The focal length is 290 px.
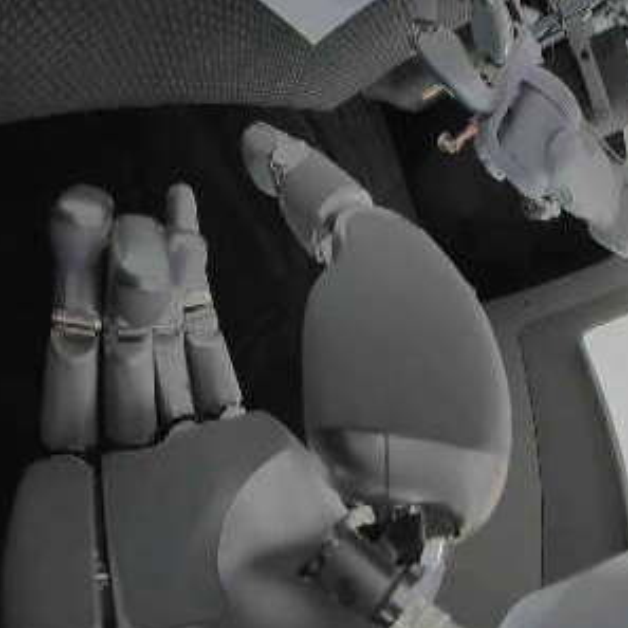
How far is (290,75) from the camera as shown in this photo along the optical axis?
1.255ft

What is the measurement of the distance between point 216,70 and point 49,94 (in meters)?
0.191

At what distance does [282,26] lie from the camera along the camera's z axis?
0.248 m

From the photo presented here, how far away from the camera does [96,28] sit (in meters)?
0.111

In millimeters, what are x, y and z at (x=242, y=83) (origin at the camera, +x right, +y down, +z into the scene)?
(-89, -250, 325)

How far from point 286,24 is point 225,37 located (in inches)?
3.16

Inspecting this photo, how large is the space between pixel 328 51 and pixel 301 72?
0.177ft

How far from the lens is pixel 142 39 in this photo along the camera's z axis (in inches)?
5.93

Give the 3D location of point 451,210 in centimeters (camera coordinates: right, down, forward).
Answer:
(155.5, -84.3, 295.1)

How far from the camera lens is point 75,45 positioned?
4.30 inches

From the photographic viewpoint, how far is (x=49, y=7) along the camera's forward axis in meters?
0.072

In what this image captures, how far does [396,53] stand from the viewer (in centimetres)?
52.8

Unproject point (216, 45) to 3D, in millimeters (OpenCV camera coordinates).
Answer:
(-88, -213, 218)

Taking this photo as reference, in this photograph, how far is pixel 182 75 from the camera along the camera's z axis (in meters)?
0.229

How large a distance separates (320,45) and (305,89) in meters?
0.149

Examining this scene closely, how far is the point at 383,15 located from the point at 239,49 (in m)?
0.242

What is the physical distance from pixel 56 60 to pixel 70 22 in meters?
0.032

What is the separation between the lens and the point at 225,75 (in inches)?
11.03

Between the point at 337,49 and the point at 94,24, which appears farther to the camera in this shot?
the point at 337,49
